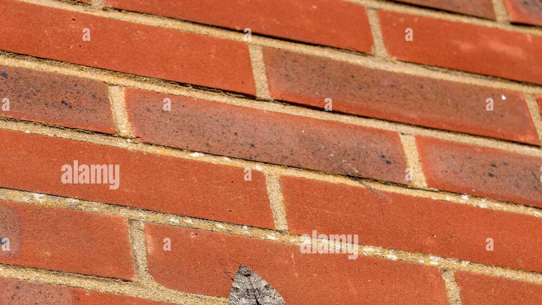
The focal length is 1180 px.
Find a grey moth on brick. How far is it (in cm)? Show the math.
Location: (252, 293)
Opposite edges: (232, 285), (282, 304)
Apparent size = √((282 - 232)² + (304 - 285)²) = 53 px
Real size ≈ 3.7 cm
Distance from the camera = focal length · real size / apparent size = 1180 · 3.7 / 53 = 82.4 cm
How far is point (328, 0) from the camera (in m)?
0.964
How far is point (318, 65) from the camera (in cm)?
92.4
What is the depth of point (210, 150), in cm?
86.2
